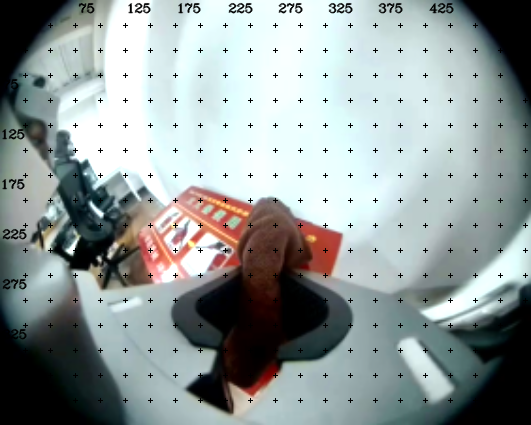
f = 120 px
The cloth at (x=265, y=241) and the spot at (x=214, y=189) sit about 8.2 inches from each other.
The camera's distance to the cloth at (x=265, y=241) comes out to 3.8 inches.
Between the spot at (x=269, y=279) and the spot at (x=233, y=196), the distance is 7.1 inches.
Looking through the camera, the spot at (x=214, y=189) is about 10.1 inches away.
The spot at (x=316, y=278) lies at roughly 3.1 inches from the camera.
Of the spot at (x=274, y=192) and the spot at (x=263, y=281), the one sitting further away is the spot at (x=274, y=192).
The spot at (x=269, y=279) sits 3.5 inches from the camera.
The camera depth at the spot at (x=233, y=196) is 9.3 inches.
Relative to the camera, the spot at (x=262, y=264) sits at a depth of 3.6 inches.
